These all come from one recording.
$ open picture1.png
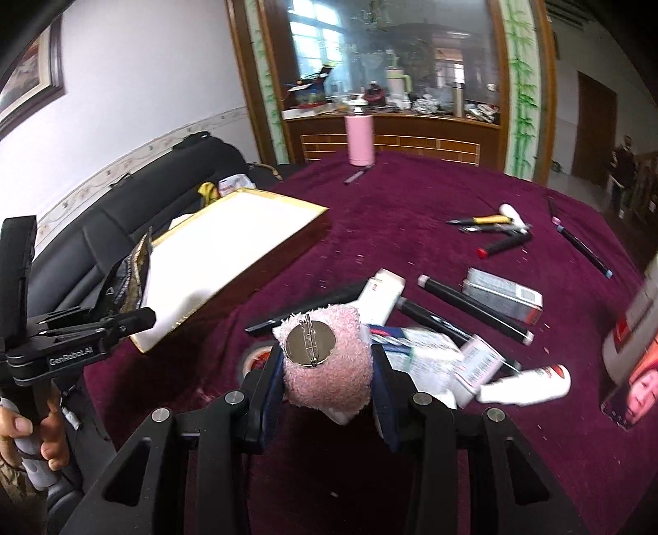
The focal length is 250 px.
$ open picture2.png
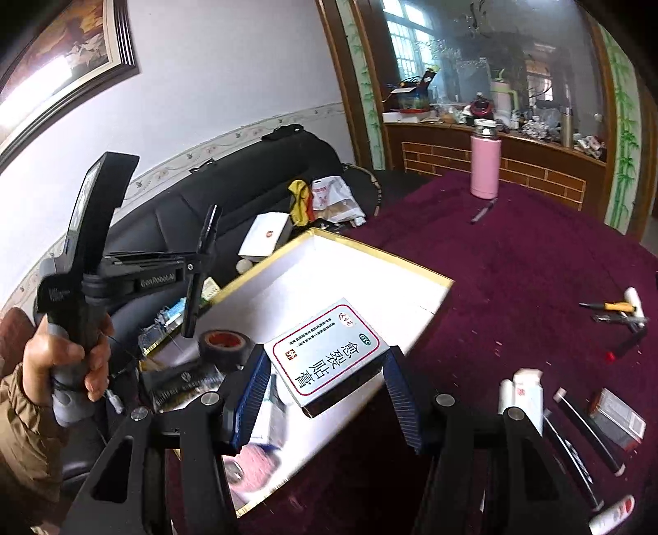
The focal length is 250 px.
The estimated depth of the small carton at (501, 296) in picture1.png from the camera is 22.4 centimetres.
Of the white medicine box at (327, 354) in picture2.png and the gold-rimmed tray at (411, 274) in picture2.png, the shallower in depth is the white medicine box.
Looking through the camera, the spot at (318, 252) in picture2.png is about 39.1 centimetres away.
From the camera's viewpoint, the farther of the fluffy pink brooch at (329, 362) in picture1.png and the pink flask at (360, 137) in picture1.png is the pink flask.
